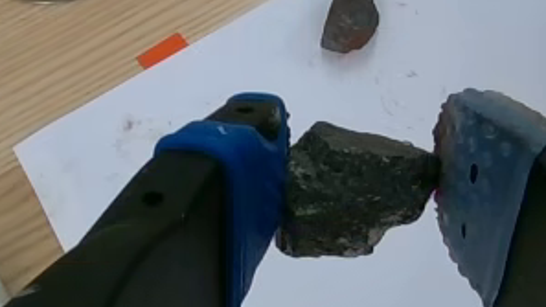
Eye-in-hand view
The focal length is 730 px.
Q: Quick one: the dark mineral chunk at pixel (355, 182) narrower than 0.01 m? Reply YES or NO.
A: NO
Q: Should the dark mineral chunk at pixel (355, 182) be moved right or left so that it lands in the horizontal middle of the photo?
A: left
